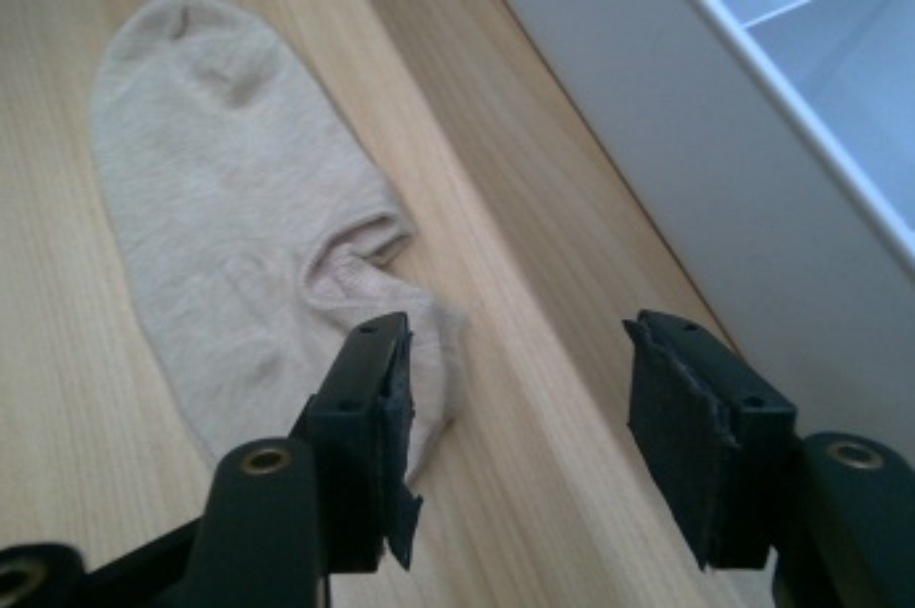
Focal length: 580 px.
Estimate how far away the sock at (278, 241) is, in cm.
18.2
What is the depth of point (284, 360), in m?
0.172
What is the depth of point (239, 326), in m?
0.175
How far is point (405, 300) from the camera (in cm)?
17.7
